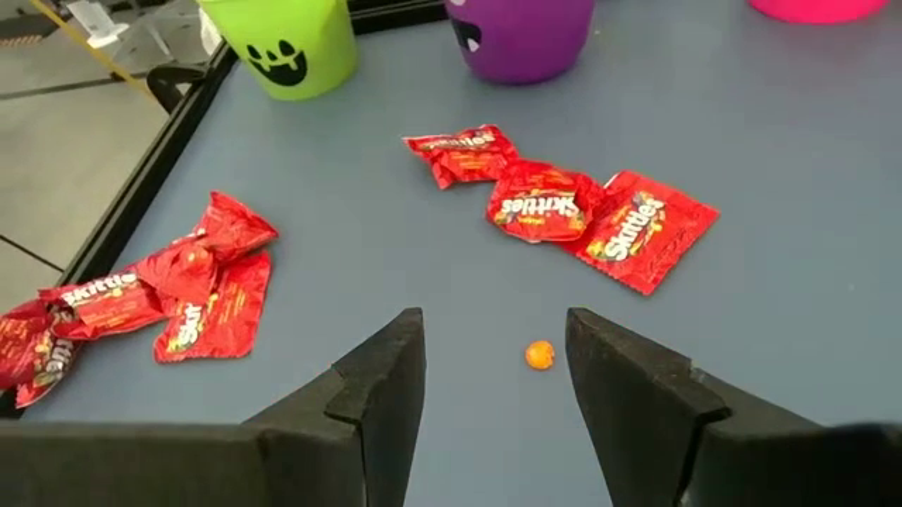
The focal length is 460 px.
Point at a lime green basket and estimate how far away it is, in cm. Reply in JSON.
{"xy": [289, 35], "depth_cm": 42.2}
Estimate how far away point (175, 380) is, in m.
0.299
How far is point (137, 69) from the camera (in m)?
2.645
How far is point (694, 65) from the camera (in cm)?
39.2
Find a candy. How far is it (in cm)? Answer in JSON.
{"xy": [468, 155], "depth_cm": 34.7}
